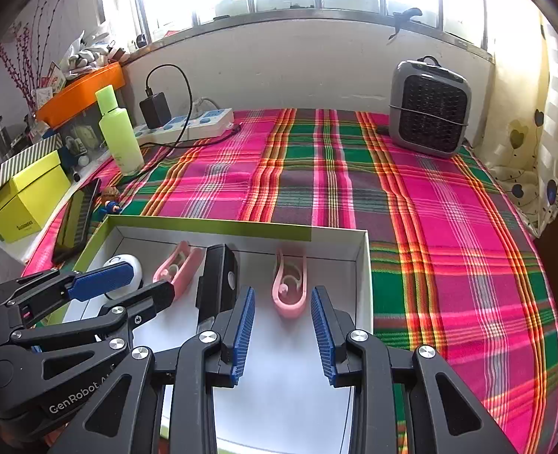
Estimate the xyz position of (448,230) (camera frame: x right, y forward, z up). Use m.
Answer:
(0.165, 0.178, -0.002)

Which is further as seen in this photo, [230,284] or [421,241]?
[421,241]

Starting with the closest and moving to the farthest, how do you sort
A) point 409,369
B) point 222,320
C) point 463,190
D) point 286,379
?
point 409,369 → point 222,320 → point 286,379 → point 463,190

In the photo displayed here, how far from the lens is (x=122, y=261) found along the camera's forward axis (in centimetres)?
14.7

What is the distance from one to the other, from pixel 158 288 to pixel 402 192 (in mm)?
238

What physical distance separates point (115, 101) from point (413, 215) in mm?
413

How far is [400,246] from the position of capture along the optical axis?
0.173 meters

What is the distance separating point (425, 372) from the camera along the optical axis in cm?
5.2

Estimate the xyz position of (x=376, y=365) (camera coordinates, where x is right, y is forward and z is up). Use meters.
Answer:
(0.032, 0.059, -0.045)

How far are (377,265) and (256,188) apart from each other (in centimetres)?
14.4

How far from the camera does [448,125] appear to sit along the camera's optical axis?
22.1 centimetres

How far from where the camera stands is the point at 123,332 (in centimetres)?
7.9

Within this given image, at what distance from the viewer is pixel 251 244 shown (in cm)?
17.3

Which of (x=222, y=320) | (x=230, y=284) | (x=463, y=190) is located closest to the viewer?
(x=222, y=320)

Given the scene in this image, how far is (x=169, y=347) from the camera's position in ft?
0.434

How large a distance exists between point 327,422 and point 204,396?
0.092 m

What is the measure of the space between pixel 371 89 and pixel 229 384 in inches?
21.47

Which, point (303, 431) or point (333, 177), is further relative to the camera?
point (333, 177)

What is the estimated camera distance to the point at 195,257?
0.171 meters

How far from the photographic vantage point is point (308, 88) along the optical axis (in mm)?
439

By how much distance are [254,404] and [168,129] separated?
42.0 cm

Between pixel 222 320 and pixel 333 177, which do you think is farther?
pixel 333 177

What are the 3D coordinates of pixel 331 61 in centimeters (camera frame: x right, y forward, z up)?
(11.0, 38.5, 35.3)
